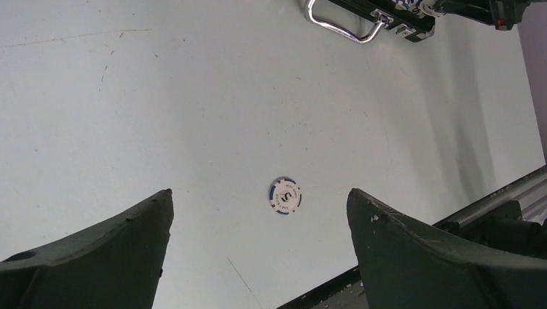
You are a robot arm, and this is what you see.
1. Please tell me whether the spot at <148, 53> or the spot at <286, 206> is farther from the camera.
The spot at <286, 206>, by depth.
2. Report the depth difference of the spot at <489, 11> with respect to the spot at <135, 295>.
It's 26.5 cm deeper.
3. what's the real distance the spot at <315, 203> to the spot at <29, 142>
Around 28.6 cm, point to point.
4. What's the depth of the spot at <133, 145> in this frame?
27.9 cm or so.
5. Depth of the spot at <29, 142> from the viewer?
The depth is 24.1 cm.
6. Find the distance between the spot at <135, 295> and the spot at <148, 53>.
Straight line: 24.8 cm.
7. Does the spot at <315, 203> fall at a range of less than 79 cm from the camera?
yes
